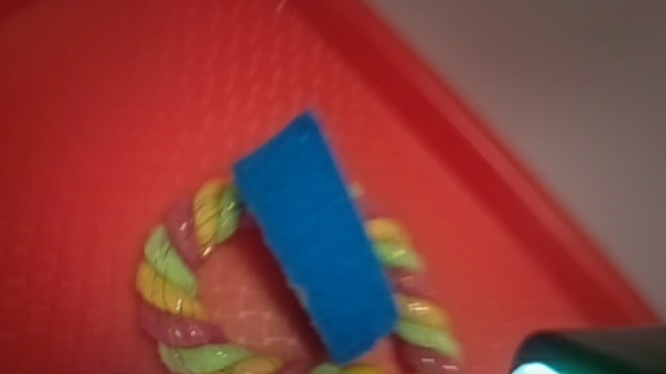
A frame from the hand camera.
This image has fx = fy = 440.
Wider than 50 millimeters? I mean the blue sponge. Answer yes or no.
no
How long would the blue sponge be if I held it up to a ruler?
66 millimeters
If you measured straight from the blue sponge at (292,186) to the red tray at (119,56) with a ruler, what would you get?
91 millimeters
